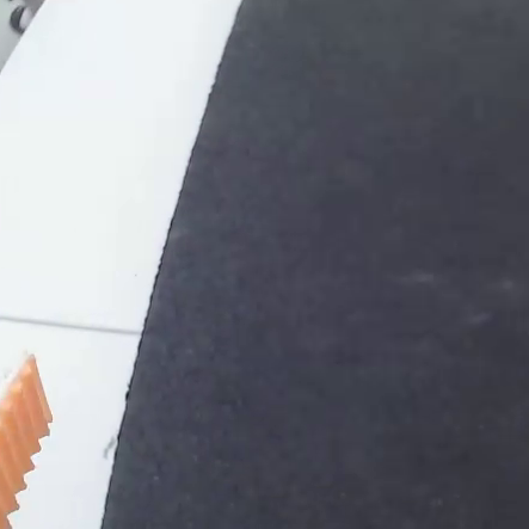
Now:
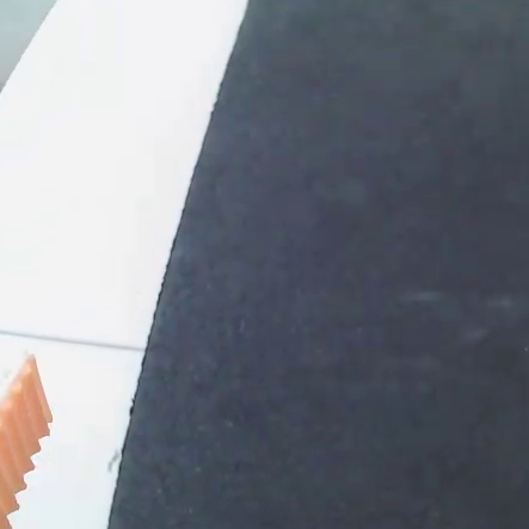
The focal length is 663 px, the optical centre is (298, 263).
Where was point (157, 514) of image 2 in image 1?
[153, 501]
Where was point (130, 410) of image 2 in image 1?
[126, 395]
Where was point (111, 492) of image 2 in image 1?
[107, 479]
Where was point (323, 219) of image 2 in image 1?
[321, 201]
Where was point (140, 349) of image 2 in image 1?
[136, 332]
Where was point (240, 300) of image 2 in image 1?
[237, 283]
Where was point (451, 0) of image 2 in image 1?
out of view
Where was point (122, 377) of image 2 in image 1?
[118, 362]
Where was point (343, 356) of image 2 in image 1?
[341, 340]
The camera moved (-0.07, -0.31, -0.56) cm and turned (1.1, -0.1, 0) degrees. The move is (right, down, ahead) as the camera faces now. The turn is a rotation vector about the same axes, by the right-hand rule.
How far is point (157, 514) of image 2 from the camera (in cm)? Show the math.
In image 1: (153, 501)
Lens distortion: too large to triangulate
Depth by eye ≈ 37.6 cm
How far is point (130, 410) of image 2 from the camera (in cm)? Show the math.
In image 1: (126, 395)
Lens distortion: too large to triangulate
Depth by eye ≈ 41.9 cm
